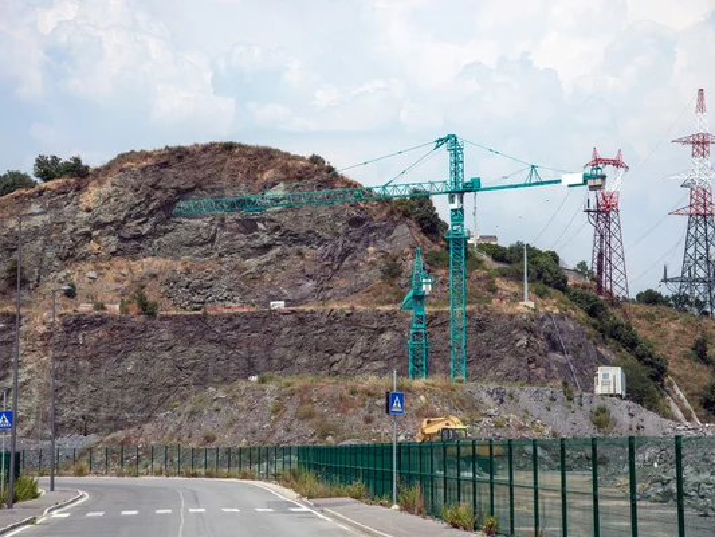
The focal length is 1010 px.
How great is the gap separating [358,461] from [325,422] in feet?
112

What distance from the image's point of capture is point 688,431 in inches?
2610

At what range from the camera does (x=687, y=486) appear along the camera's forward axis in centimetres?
1519

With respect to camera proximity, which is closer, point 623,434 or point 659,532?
point 659,532

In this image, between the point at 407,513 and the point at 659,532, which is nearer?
the point at 659,532

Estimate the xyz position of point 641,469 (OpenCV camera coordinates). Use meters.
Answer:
(4.76, 3.36, 16.92)

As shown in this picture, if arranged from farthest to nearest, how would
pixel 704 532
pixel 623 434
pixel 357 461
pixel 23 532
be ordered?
pixel 623 434 → pixel 357 461 → pixel 23 532 → pixel 704 532

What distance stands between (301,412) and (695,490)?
61356 millimetres

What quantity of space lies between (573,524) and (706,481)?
428cm

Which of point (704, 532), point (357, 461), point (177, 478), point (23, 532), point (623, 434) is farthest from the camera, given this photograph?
point (623, 434)

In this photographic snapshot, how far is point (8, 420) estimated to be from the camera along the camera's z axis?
39357 millimetres

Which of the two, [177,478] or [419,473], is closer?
[419,473]

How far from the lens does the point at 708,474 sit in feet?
48.8

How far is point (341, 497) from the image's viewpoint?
129ft

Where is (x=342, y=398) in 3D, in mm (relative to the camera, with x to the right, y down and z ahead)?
(-1116, 9803, 76565)

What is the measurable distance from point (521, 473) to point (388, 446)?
13222mm

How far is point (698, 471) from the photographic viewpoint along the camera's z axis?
15155mm

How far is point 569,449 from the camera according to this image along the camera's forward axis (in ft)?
64.4

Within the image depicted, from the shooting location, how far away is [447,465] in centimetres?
2730

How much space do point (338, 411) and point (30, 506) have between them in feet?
131

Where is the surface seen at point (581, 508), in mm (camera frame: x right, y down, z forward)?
(4022, 4302, 18158)

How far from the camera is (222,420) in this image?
79.5 metres

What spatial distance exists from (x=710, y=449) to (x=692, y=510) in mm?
924
